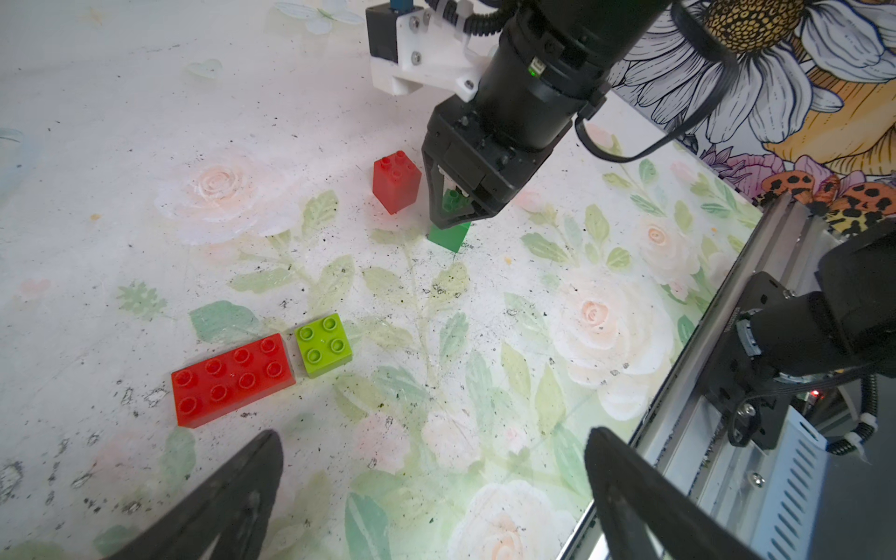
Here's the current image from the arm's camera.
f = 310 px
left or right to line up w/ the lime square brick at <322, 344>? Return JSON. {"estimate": "left"}
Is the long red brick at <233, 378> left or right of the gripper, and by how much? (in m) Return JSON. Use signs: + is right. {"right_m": -0.129}
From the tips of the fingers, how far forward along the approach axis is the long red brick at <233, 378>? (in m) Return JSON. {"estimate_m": 0.085}
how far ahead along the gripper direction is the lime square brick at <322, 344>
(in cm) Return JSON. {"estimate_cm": 10.9}
